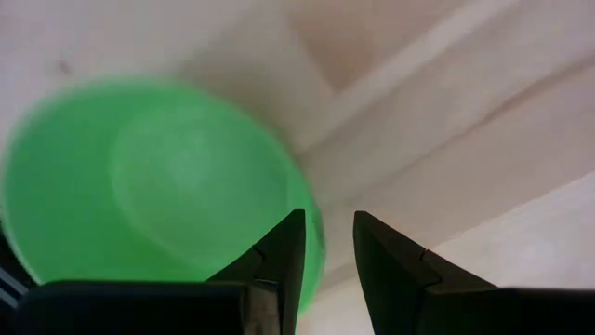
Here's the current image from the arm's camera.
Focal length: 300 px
Estimate the camera's range to pixel [203, 127].
Answer: Approximately 15 centimeters
Estimate the camera's range to pixel [236, 271].
Answer: Approximately 6 centimeters
Estimate the camera's range to pixel [575, 151].
Answer: Approximately 13 centimeters
Estimate the camera's range to pixel [527, 157].
Answer: Approximately 13 centimeters
Estimate the camera's range to pixel [543, 136].
Answer: Approximately 13 centimeters
Estimate the camera's range to pixel [342, 84].
Answer: Approximately 12 centimeters
Kindly provide the distance between pixel [543, 136] and pixel [527, 157].
Answer: Approximately 1 centimeter
